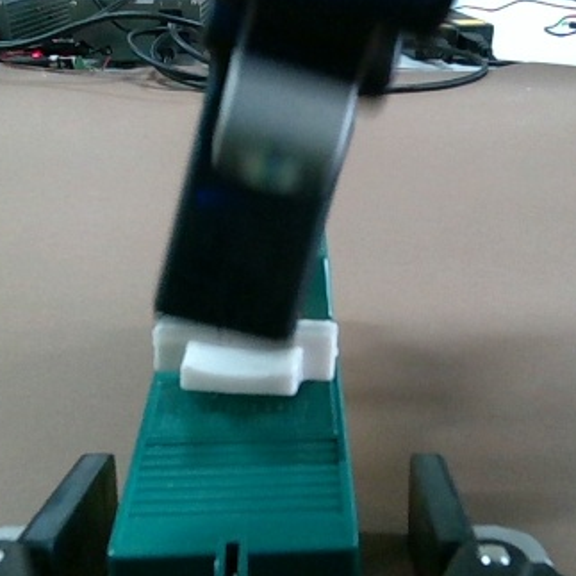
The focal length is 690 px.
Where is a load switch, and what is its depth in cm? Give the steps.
Location: (236, 480)
Edge pixels: (131, 464), (348, 446)
Size in pixels = sqrt((348 - 131)^2 + (464 - 446)^2) = 218 px
Real size: about 4.3 cm
Depth = focal length * real size / size in pixels = 690 * 4.3 / 218 = 13.6 cm
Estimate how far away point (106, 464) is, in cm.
14.8
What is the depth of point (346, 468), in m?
0.133
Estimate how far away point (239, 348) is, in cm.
14.2
